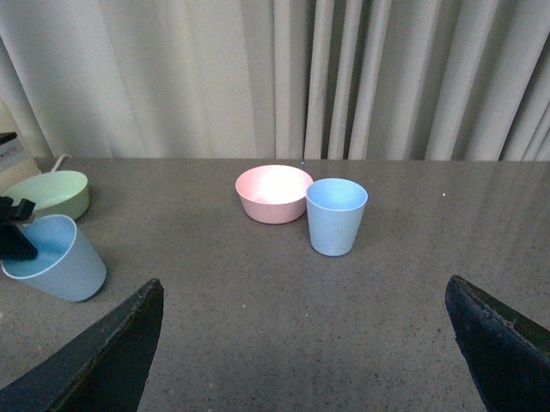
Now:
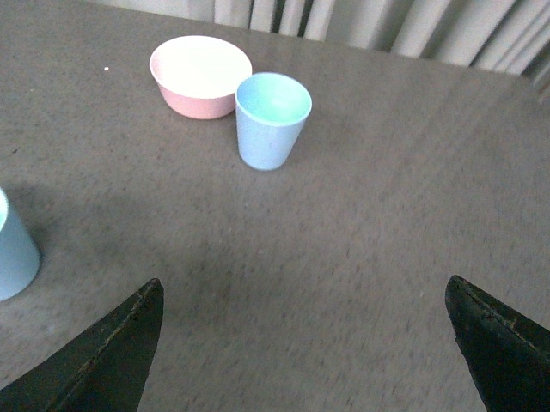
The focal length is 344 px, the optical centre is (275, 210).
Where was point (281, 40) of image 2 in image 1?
[330, 163]
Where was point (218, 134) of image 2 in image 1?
[292, 233]
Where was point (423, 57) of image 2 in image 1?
[454, 159]
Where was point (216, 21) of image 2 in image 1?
[278, 157]
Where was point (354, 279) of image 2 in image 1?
[437, 339]
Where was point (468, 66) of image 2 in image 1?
[498, 160]
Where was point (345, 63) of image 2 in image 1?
[387, 172]
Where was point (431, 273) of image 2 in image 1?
hidden
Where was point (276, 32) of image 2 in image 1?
[325, 158]
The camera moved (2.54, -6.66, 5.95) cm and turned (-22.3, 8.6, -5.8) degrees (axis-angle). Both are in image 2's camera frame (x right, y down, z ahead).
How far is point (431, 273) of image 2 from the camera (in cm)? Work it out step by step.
In image 1: hidden, so can't triangulate
Estimated depth ≈ 35.0 cm
